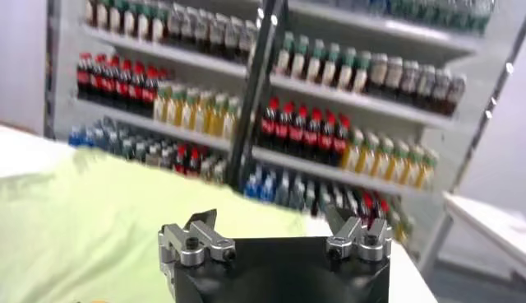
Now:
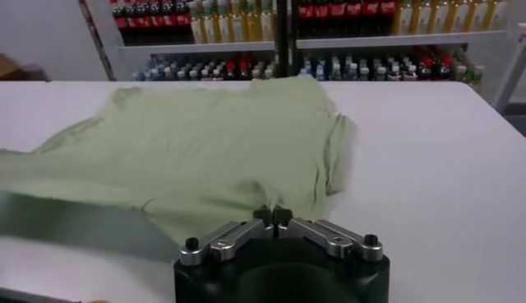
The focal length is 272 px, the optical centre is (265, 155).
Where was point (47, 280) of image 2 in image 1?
out of view
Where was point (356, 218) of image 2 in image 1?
out of view
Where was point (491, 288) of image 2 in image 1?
out of view
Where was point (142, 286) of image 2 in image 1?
out of view
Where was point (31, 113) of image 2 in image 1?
out of view
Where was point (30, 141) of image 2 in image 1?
out of view
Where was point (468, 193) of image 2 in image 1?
out of view
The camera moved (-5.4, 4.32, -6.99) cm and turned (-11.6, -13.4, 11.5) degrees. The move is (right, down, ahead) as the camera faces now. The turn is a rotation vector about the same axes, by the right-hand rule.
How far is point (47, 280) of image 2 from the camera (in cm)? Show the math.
Match in image 1: out of view, so can't triangulate
Depth ≈ 31.1 cm
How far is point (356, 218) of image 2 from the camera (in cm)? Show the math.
Match in image 1: out of view, so can't triangulate
Depth ≈ 34.6 cm
